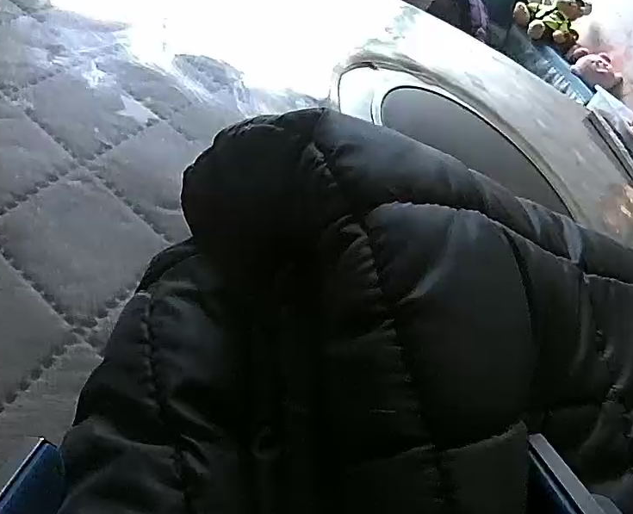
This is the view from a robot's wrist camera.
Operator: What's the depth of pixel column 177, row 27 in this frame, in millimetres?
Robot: 302 mm.
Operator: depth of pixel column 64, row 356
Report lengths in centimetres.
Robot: 15.1 cm.
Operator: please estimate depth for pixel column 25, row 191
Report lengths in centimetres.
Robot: 17.6 cm.
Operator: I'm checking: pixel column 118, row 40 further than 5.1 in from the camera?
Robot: Yes.
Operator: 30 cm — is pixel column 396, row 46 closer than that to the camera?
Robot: No.
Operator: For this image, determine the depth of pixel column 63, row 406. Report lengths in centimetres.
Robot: 14.2 cm.
